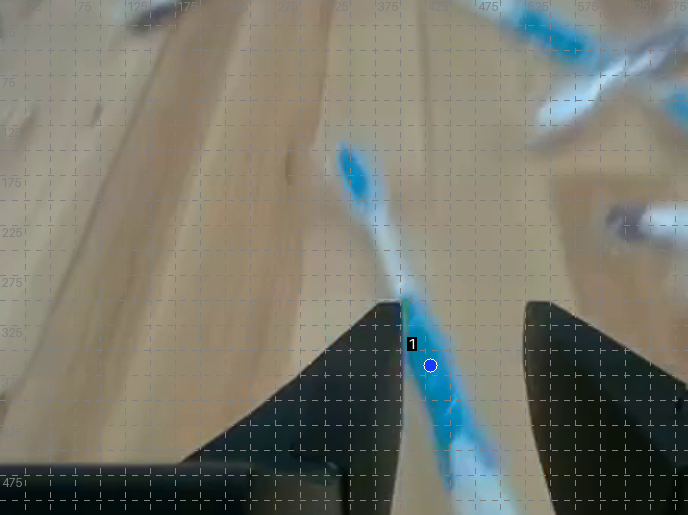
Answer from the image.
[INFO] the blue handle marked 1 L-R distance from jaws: 0.6 centimeters left
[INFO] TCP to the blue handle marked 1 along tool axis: 6.5 centimeters
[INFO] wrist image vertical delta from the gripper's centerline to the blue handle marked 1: 4.8 centimeters down
